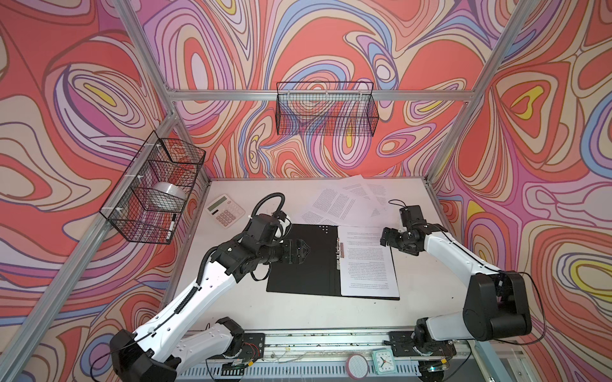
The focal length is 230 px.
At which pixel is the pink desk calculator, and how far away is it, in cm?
(223, 208), 107.1 cm
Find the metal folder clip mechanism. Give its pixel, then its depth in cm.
(339, 245), 97.3 cm
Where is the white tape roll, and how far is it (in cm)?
(169, 190), 75.2 cm
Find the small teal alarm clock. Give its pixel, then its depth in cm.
(384, 360), 70.5 cm
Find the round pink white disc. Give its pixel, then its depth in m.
(357, 366), 0.679 m
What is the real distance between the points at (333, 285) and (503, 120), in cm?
83.4
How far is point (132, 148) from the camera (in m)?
0.75
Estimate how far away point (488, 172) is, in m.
0.87
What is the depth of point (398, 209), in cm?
111.5
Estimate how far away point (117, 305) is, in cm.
67.8
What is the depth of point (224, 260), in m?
0.49
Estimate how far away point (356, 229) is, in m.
1.02
